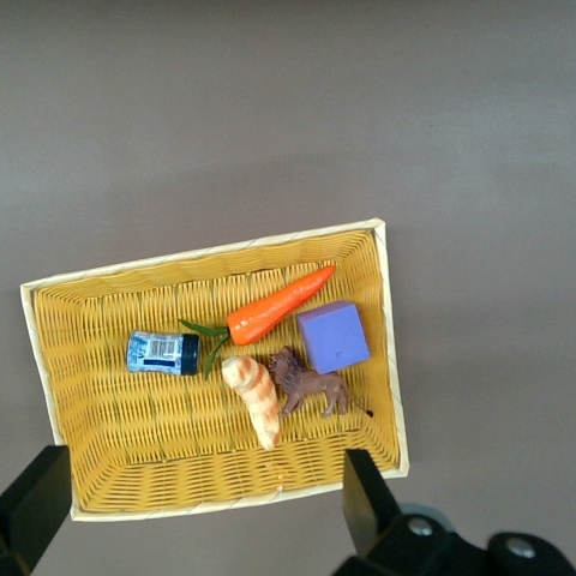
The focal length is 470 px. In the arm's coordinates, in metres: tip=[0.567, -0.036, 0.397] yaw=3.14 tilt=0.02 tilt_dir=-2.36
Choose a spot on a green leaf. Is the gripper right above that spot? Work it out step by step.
Green leaf: at (211, 357)
Where the gripper would land: (226, 307)
Gap right in the picture ≈ -0.018 m
Gap up in the picture ≈ -0.056 m
Picture right, in the arm's axes = (cos(yaw), sin(yaw)) = (cos(3.14), sin(3.14)) = (-1.000, 0.002)
Picture up, in the arm's axes = (-sin(yaw), cos(yaw)) = (-0.002, -1.000)
Move = gap right · picture right + gap up · picture up = -0.018 · (-1.000, 0.002) + (-0.056) · (-0.002, -1.000) = (0.018, 0.056) m
New position = tip + move = (0.567, -0.036) + (0.018, 0.056) = (0.585, 0.020) m
Length of the move = √(0.018² + 0.056²) = 0.059 m
Lined up (within 0.02 m)? 0.059 ≥ 0.02, so no
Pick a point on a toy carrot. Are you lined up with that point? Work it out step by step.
Toy carrot: at (252, 321)
Where the gripper would land: (226, 307)
Gap right in the picture ≈ 0.029 m
Gap up in the picture ≈ -0.012 m
Picture right, in the arm's axes = (cos(yaw), sin(yaw)) = (cos(3.14), sin(3.14)) = (-1.000, 0.002)
Picture up, in the arm's axes = (-sin(yaw), cos(yaw)) = (-0.002, -1.000)
Move = gap right · picture right + gap up · picture up = 0.029 · (-1.000, 0.002) + (-0.012) · (-0.002, -1.000) = (-0.029, 0.012) m
New position = tip + move = (0.567, -0.036) + (-0.029, 0.012) = (0.538, -0.024) m
Length of the move = √((-0.029)² + 0.012²) = 0.031 m
Lined up (within 0.02 m)? 0.031 ≥ 0.02, so no
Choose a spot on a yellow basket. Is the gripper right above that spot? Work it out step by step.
Yellow basket: at (163, 444)
Where the gripper would land: (226, 307)
Gap right in the picture ≈ -0.081 m
Gap up in the picture ≈ -0.170 m
Picture right, in the arm's axes = (cos(yaw), sin(yaw)) = (cos(3.14), sin(3.14)) = (-1.000, 0.002)
Picture up, in the arm's axes = (-sin(yaw), cos(yaw)) = (-0.002, -1.000)
Move = gap right · picture right + gap up · picture up = -0.081 · (-1.000, 0.002) + (-0.170) · (-0.002, -1.000) = (0.081, 0.170) m
New position = tip + move = (0.567, -0.036) + (0.081, 0.170) = (0.648, 0.134) m
Length of the move = √(0.081² + 0.170²) = 0.188 m
Lined up (within 0.02 m)? 0.188 ≥ 0.02, so no
